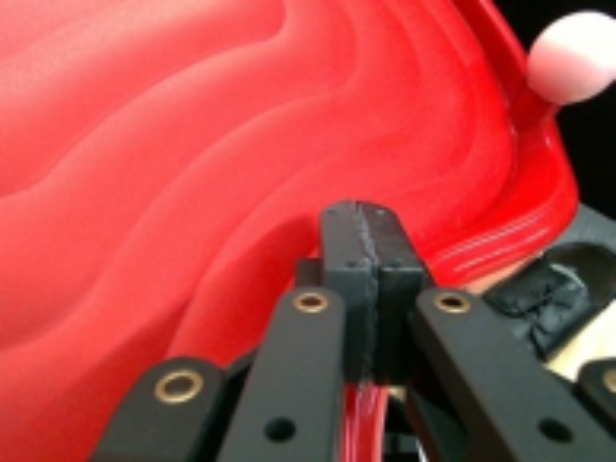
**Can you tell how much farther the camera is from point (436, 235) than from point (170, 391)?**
Around 79 mm deeper.

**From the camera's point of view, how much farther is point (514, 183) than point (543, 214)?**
Point (514, 183) is 27 mm farther back.

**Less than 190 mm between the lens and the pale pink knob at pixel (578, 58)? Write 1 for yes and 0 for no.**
1

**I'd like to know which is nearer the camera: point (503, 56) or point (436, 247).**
Point (436, 247) sits closer.

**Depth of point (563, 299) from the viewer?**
Somewhere near 397 mm.

